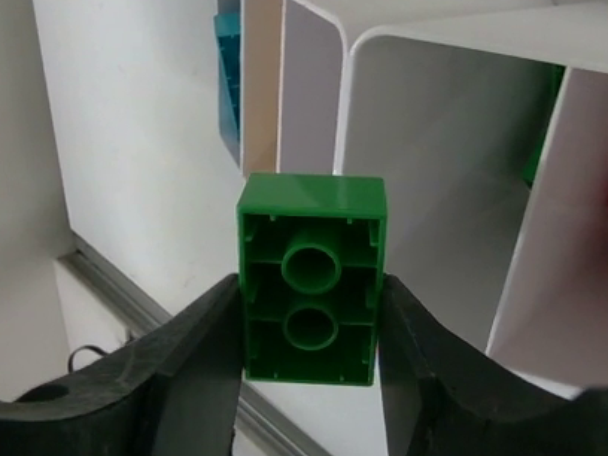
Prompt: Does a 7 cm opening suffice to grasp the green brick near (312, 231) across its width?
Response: yes

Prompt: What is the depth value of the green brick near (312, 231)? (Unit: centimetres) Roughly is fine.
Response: 13 cm

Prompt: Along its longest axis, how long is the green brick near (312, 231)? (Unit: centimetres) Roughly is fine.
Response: 5 cm

